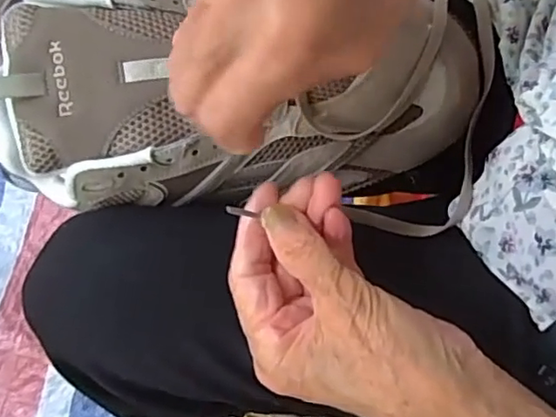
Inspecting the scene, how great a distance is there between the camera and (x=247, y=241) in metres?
0.282

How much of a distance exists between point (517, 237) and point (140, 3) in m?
0.236

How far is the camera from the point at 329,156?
343 millimetres

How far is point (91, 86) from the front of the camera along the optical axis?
0.301m

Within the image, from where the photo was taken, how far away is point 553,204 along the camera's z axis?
28.6 cm

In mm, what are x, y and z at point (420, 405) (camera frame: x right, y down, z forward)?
(56, 76, 232)

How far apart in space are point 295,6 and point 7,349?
74.0 centimetres

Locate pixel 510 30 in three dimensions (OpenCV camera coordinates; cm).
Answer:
(13.8, -10.6, 33.2)

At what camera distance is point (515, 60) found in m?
0.334

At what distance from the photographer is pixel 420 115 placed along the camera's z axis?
0.331m

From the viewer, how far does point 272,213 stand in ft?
0.894

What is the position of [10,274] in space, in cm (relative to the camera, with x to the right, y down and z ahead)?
(-34.9, 8.4, 80.0)

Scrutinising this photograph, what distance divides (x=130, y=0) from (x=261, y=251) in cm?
15.5

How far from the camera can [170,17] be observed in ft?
1.034

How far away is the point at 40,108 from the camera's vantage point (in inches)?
11.88
